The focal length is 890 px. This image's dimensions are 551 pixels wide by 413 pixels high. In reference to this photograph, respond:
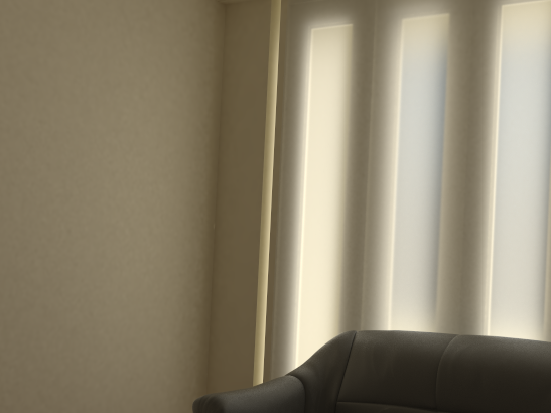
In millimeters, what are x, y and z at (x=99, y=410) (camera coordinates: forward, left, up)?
(4532, 877, -1020)

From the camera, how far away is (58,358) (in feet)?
14.3

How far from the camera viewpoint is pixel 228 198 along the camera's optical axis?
5055 mm

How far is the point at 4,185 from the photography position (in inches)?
162

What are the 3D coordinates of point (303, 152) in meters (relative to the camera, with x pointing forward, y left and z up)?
(4.69, -0.15, 0.28)

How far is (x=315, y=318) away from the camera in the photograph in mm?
4580

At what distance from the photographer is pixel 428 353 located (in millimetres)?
3719

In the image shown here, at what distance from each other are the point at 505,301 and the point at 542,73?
3.33ft

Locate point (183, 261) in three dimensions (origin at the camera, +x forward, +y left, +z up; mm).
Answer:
(4943, 500, -301)

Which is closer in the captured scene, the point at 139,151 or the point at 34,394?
the point at 34,394

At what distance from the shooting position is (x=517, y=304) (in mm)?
3854

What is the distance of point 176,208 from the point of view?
16.1 feet

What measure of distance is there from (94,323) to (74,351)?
17cm

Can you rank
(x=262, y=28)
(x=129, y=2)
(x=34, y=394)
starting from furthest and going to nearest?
(x=262, y=28)
(x=129, y=2)
(x=34, y=394)

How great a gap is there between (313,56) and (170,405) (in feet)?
6.64

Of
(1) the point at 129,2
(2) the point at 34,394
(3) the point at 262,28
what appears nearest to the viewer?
(2) the point at 34,394

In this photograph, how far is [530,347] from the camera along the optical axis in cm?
351

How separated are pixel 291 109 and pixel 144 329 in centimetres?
140

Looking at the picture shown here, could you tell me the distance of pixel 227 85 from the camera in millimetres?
5103

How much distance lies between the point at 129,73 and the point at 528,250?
219 cm

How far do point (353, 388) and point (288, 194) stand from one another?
124 cm

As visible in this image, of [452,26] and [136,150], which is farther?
[136,150]

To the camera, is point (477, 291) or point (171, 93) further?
point (171, 93)
